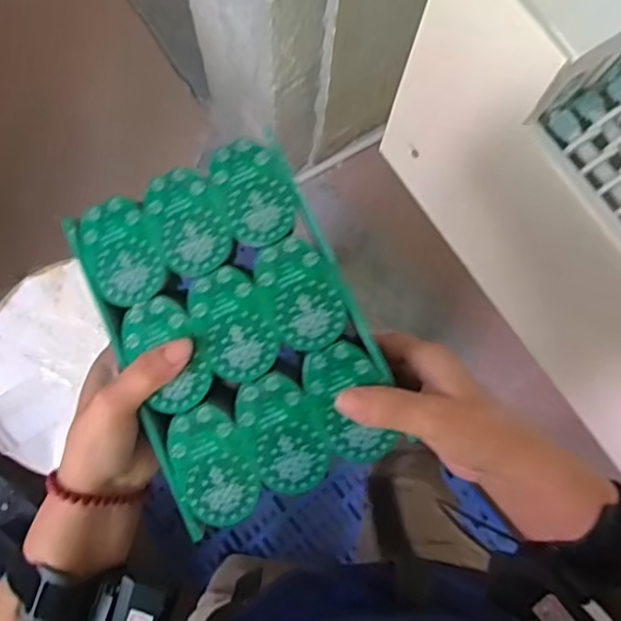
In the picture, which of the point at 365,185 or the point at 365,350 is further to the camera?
the point at 365,185

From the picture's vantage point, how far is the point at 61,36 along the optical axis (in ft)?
5.807

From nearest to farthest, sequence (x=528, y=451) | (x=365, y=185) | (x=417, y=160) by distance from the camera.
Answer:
1. (x=528, y=451)
2. (x=417, y=160)
3. (x=365, y=185)

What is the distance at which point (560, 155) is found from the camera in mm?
588

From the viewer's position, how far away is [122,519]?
0.389 meters

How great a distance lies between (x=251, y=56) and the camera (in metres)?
1.073

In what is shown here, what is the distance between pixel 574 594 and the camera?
38.0cm

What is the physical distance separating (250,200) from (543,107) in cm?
32.6

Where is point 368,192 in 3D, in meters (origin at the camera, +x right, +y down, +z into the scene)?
(0.137, -0.282, 1.482)

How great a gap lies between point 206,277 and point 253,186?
2.53 inches

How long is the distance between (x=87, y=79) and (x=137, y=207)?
1677 millimetres

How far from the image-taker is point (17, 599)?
1.226 feet

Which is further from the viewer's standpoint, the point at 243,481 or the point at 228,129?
the point at 228,129

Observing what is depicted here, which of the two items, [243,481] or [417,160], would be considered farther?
[417,160]

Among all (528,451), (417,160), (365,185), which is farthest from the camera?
(365,185)

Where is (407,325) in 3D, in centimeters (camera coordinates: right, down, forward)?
(22.9, 3.3, 151.3)

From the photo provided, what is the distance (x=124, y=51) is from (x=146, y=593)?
70.64 inches

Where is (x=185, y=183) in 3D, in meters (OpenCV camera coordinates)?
(-0.080, -0.081, 0.387)

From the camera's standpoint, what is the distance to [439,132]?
29.49 inches

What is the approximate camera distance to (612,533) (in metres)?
0.364

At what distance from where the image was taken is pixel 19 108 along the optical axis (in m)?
1.753

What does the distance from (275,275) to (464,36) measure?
0.350 m

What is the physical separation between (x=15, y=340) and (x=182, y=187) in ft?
1.789
